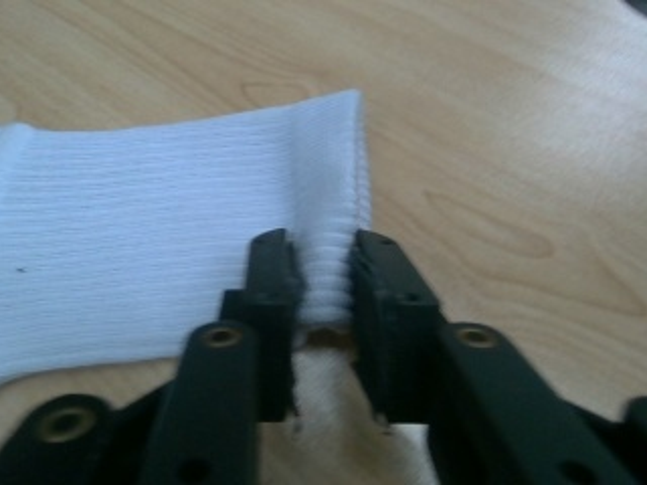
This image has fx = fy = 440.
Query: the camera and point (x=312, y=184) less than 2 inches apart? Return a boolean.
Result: False
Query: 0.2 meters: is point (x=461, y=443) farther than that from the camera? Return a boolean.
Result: False
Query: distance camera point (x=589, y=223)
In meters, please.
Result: 0.128 meters
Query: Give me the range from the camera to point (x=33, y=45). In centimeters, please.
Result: 14.6 centimeters
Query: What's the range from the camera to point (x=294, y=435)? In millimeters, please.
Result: 99 millimeters
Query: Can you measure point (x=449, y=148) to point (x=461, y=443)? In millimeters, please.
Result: 92 millimeters
